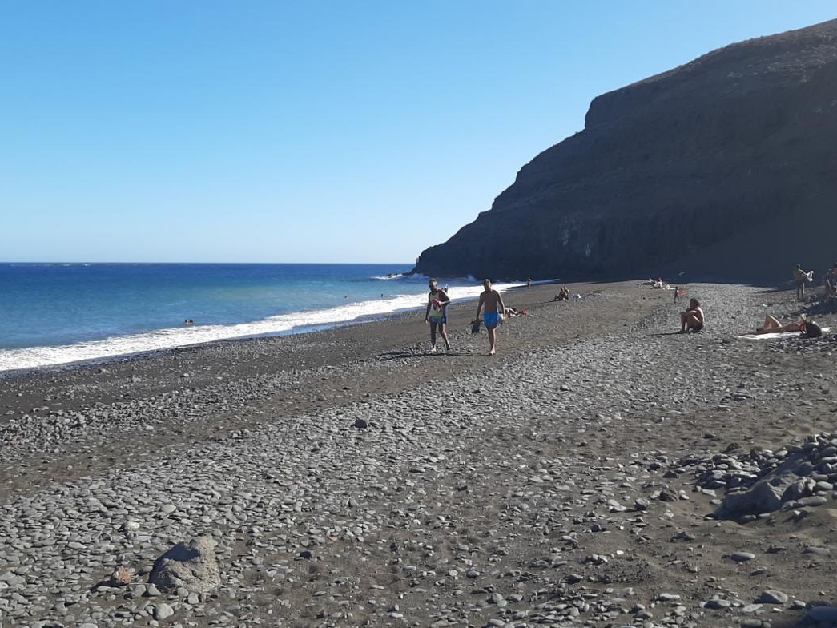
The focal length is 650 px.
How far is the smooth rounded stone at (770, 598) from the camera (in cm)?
422.3
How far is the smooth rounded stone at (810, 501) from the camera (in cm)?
556.8
